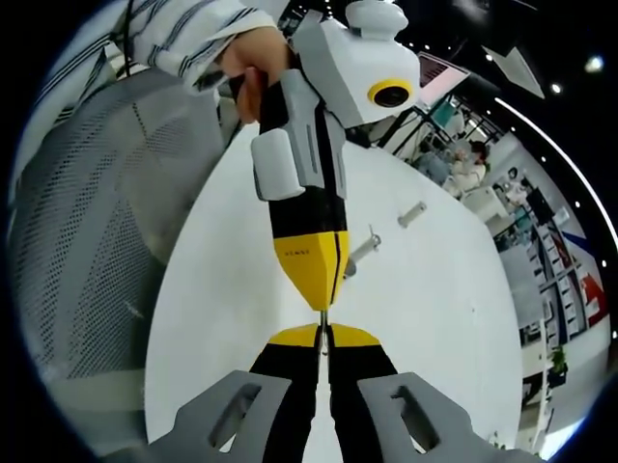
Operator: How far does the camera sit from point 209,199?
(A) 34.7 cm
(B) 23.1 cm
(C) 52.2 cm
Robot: B
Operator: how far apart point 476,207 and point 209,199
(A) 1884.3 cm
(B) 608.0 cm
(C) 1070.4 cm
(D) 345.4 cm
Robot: D
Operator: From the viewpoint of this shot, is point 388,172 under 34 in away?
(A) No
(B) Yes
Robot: B
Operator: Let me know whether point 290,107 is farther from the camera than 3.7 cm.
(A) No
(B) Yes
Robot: B
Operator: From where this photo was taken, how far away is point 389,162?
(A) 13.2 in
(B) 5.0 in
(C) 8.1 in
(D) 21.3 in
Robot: D
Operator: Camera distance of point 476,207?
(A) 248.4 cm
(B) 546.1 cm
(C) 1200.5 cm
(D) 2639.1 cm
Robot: A
